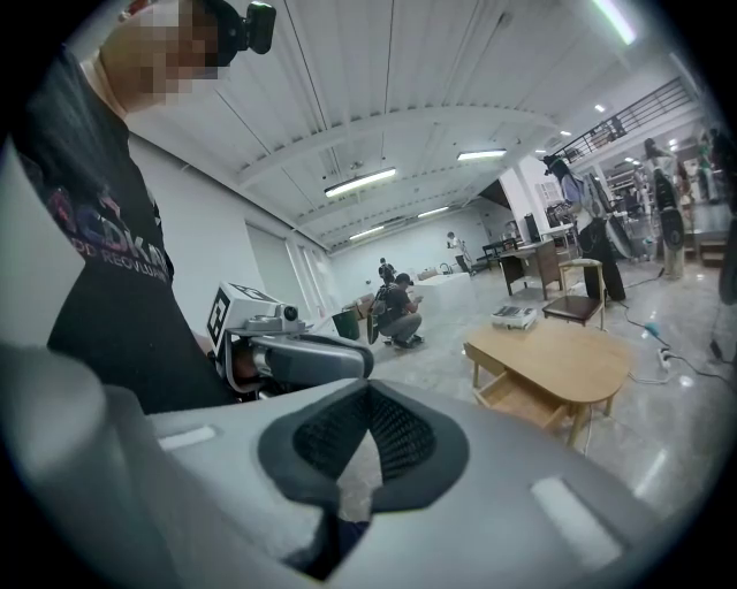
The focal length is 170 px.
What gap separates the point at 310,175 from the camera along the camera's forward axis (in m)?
2.31

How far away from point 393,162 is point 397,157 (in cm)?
15.7

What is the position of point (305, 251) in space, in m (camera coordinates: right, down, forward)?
(-1.659, -1.112, 4.277)

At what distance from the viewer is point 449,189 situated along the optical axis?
445.5cm

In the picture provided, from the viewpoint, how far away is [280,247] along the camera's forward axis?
10.498 ft

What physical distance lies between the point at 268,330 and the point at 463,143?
4.08 metres

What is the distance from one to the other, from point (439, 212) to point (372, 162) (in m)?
3.06

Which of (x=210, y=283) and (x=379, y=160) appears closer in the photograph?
(x=210, y=283)

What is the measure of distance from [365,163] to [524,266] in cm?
309.9

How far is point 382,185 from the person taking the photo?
11.228ft

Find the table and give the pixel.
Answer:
(564, 358)

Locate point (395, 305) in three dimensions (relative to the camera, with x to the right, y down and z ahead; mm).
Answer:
(341, 149, 2277)

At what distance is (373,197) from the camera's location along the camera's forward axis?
3470mm

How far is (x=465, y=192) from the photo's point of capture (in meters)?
4.56

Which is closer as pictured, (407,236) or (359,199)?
(359,199)

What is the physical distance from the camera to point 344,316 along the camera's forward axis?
3.24 metres

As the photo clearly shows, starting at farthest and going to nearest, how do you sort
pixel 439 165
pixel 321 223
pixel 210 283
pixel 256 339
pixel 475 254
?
1. pixel 475 254
2. pixel 321 223
3. pixel 439 165
4. pixel 210 283
5. pixel 256 339

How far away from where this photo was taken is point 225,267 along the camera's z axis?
1433 millimetres
